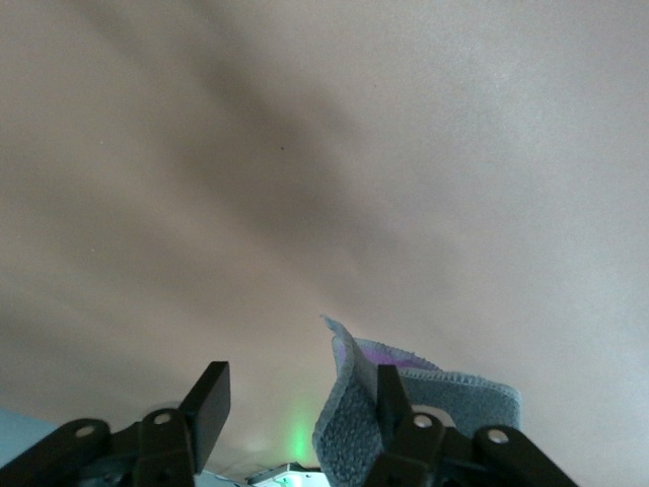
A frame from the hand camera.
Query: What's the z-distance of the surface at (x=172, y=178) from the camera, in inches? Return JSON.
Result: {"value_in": 13.3}
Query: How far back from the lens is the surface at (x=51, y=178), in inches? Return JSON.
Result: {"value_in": 13.3}
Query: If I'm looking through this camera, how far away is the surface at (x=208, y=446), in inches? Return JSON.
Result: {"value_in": 5.2}
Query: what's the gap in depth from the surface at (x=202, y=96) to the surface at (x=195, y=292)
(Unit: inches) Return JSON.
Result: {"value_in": 5.8}
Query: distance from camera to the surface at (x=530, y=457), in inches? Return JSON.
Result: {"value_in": 3.8}
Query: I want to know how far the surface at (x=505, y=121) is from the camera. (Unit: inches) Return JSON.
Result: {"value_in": 11.9}
